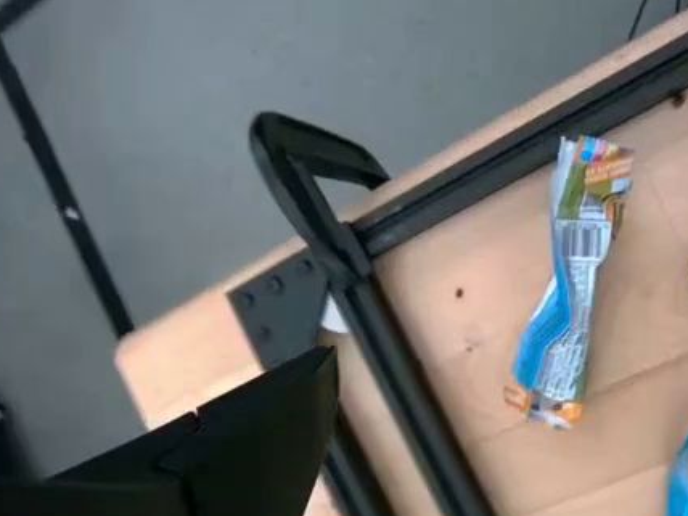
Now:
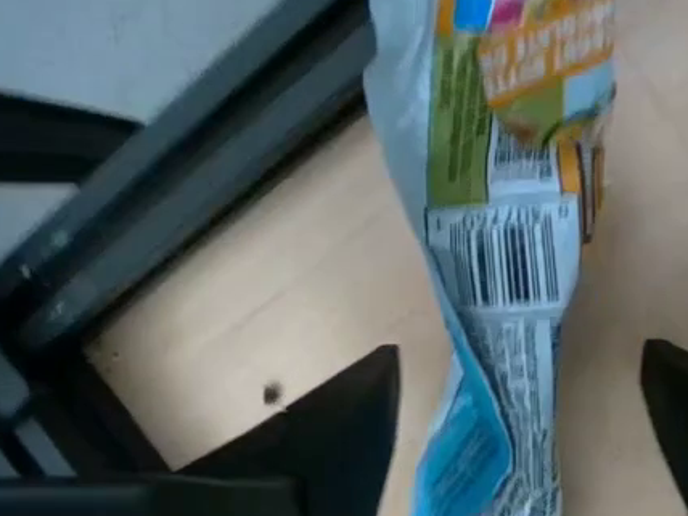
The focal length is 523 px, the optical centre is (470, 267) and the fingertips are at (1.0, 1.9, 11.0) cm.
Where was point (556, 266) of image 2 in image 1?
[600, 245]
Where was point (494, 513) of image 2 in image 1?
[560, 341]
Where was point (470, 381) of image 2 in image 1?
[559, 285]
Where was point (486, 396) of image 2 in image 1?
[565, 292]
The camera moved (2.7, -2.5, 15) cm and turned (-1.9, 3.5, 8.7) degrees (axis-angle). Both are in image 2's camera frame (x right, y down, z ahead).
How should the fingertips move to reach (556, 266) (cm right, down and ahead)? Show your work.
Same point in image 1: (600, 245)
Lens distortion: small
Without the rotation = (600, 245) rotated by (1.9, -3.5, -8.7) degrees = (561, 211)
Disparity in y = 211 - 266 = -55 px
Pixels from centre = 211 - 267 = -56 px
Depth = (focal length * move down - pixels from centre * move ahead) / disparity = (523 * (-2.5) - (-56) * 15) / (-55) = (-1307.5 - (-840)) / (-55) = -467.5 / (-55) = 8.5 cm
Right of the camera = (x - centre x) * depth / focal length = (556 - 470) * 8.5 / 523 = 1.4 cm
Down from the camera = (y - centre y) * depth / focal length = (266 - 267) * 8.5 / 523 = 0.0 cm
Offset = (right, down, depth) - fingertips = (1.4, 0.0, 8.5) - (1.0, 1.9, 11.0) = (0.4, -1.9, -2.5) cm
Between the fingers? no
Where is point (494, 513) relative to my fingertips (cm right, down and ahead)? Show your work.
Same point in image 1: (560, 341)
Lens distortion: small
Without the rotation = (560, 341) rotated by (1.9, -3.5, -8.7) degrees = (536, 311)
Disparity in y = 311 - 513 = -202 px
Pixels from centre = 311 - 267 = 44 px
Depth = (focal length * move down - pixels from centre * move ahead) / disparity = (523 * (-2.5) - 44 * 15) / (-202) = (-1307.5 - 660) / (-202) = -1967.5 / (-202) = 9.7 cm
Right of the camera = (x - centre x) * depth / focal length = (494 - 470) * 9.7 / 523 = 0.4 cm
Down from the camera = (y - centre y) * depth / focal length = (513 - 267) * 9.7 / 523 = 4.6 cm
Offset = (right, down, depth) - fingertips = (0.4, 4.6, 9.7) - (1.0, 1.9, 11.0) = (-0.6, 2.7, -1.3) cm
Between the fingers? no
